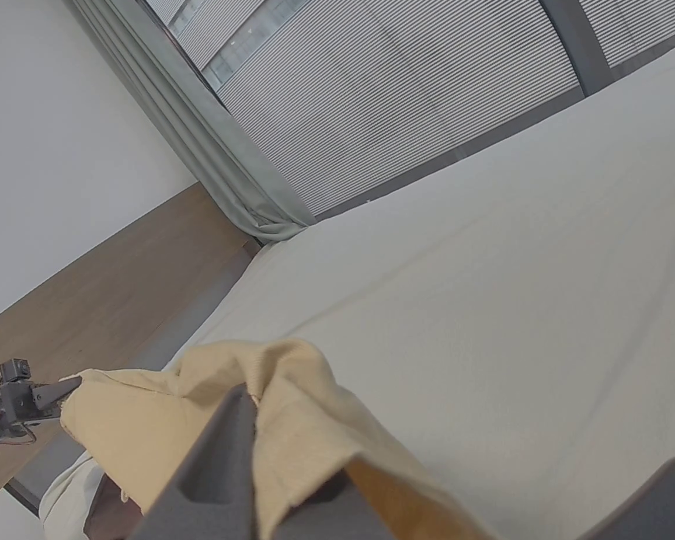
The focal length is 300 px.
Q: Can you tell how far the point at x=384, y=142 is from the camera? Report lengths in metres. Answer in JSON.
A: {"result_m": 1.195}
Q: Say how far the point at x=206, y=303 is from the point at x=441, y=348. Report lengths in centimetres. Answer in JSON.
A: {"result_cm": 99.0}
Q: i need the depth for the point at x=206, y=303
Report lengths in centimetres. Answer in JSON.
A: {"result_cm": 117.6}
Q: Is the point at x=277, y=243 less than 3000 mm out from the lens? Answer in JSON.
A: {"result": true}
